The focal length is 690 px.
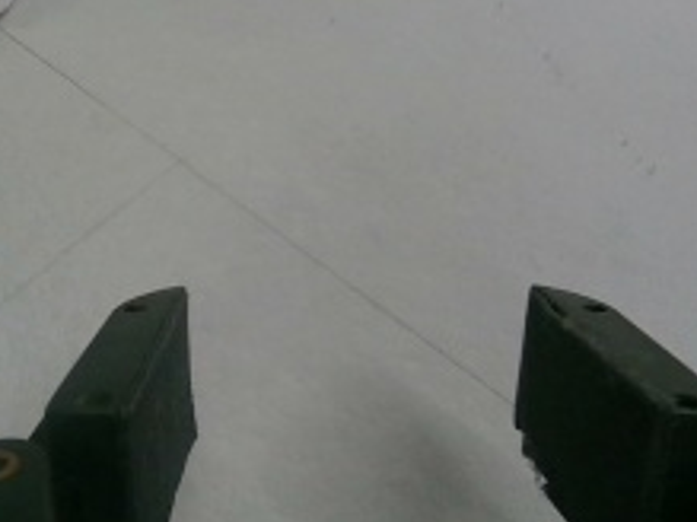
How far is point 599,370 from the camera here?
80 millimetres

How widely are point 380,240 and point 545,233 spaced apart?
36 mm

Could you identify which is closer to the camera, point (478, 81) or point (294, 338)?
point (294, 338)

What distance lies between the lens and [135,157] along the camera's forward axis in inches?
6.17

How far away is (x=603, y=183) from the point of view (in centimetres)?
16.4

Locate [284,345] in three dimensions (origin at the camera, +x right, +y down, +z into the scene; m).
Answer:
(-0.013, 0.017, 0.134)

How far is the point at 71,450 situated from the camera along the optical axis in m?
0.065

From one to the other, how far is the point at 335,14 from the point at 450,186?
0.205 feet

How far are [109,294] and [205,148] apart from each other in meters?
0.043

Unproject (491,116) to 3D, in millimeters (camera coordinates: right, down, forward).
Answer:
(34, -35, 172)

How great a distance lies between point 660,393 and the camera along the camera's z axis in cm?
7.1

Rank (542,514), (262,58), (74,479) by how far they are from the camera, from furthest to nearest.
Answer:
1. (262,58)
2. (542,514)
3. (74,479)

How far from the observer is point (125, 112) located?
6.44 inches

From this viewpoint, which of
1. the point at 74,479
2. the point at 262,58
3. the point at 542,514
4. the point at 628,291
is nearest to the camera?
the point at 74,479

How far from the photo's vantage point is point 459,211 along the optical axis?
156 millimetres

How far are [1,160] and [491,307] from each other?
0.371ft

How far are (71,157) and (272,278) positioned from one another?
0.056 m

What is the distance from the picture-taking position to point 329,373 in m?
0.132

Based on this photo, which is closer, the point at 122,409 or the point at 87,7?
the point at 122,409

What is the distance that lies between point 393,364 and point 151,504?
0.226 ft

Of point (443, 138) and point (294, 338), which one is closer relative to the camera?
point (294, 338)

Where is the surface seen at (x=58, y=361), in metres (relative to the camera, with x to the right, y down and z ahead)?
(-0.056, 0.019, 0.128)

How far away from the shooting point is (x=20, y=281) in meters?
0.137
